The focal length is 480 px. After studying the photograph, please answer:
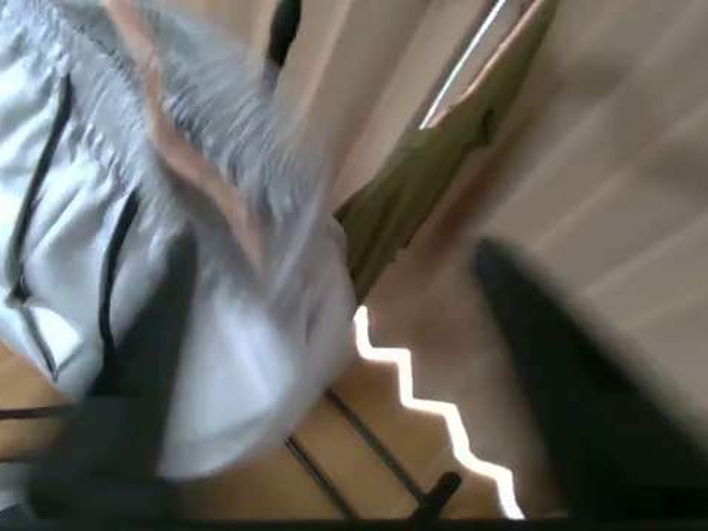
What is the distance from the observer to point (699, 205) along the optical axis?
0.644 meters

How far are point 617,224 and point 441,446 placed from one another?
707mm

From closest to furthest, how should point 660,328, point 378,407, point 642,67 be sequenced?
1. point 642,67
2. point 660,328
3. point 378,407

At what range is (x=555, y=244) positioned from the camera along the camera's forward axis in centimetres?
80.7

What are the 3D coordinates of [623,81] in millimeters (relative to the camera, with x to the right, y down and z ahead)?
(317, -218, 597)

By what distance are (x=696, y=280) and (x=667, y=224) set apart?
0.328 ft

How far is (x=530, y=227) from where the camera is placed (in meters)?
0.813

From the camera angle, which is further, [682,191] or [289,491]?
[289,491]

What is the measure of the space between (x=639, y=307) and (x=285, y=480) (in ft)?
2.514

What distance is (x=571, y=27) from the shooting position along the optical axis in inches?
23.09

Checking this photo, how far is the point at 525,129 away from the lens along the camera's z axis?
0.704 meters

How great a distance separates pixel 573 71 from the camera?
619mm

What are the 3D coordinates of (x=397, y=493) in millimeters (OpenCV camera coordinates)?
(98, 526, 1112)

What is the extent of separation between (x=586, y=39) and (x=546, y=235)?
0.311 meters

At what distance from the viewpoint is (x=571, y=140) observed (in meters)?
0.679

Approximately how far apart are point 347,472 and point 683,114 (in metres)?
0.914

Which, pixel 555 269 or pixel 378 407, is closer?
pixel 555 269

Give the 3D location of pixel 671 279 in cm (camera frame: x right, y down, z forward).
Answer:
(45.7, 2.0, 73.4)

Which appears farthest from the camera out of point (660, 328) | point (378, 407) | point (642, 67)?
point (378, 407)

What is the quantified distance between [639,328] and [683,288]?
0.366 feet

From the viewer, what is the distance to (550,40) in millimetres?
612

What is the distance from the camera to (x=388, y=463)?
3.720 ft
